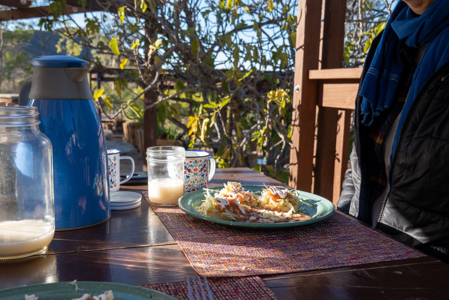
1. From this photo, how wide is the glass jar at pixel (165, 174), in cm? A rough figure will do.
7 cm
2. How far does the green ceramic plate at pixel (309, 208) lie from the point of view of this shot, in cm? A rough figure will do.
108 cm
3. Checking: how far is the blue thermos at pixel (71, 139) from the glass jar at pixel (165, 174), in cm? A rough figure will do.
23 cm
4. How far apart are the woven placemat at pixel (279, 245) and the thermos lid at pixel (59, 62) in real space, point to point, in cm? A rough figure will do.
45 cm
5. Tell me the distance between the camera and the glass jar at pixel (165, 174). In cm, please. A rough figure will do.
111 cm
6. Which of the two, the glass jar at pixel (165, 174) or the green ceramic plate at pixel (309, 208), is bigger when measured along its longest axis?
the green ceramic plate
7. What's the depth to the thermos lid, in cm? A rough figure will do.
93 cm
